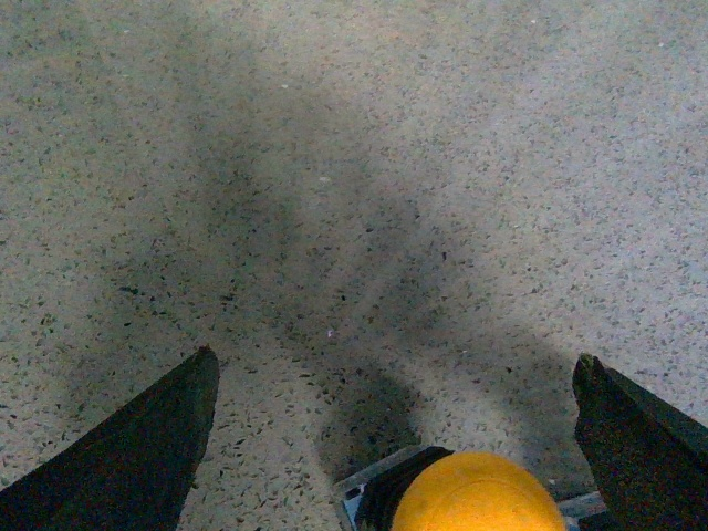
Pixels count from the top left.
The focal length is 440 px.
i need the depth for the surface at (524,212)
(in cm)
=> 22.3 cm.
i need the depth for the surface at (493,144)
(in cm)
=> 24.0 cm.
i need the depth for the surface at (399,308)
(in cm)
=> 18.8 cm.
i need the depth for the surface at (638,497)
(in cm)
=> 8.0 cm.
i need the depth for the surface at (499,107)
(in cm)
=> 25.3 cm.
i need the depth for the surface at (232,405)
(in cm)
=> 16.0 cm.
